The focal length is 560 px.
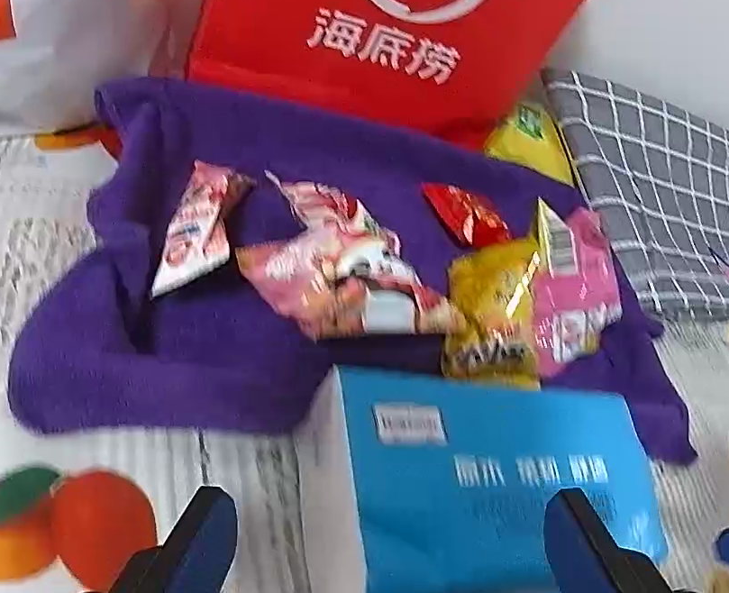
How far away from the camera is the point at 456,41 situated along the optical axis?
0.328 metres

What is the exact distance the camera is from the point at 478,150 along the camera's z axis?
1.356ft

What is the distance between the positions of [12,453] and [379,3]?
0.302m

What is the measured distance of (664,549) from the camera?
0.206 m

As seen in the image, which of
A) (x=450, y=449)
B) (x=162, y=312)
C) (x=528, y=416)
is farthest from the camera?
(x=162, y=312)

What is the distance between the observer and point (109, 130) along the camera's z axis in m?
0.314

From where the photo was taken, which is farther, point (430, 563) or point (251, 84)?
point (251, 84)

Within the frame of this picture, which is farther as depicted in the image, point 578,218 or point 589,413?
point 578,218

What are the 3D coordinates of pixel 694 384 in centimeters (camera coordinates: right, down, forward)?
(27.2, 6.7, 39.6)

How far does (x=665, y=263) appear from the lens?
1.385 ft

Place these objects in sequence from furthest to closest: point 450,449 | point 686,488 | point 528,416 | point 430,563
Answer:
1. point 686,488
2. point 528,416
3. point 450,449
4. point 430,563

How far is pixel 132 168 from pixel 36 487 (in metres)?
0.157

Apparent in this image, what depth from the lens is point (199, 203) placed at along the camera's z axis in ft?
0.854

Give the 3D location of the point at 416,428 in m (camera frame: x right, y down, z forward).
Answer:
(0.018, 0.047, 0.193)

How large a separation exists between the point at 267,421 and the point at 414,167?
0.223 meters

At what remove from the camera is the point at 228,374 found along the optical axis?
0.204 meters

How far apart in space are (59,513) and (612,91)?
0.537 m

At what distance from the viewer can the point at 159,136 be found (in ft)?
0.965

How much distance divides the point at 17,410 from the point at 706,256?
58.1cm

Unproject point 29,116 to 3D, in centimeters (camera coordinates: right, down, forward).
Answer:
(-19.8, -11.1, 27.3)

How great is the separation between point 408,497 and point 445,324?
0.096 meters

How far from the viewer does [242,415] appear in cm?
21.8
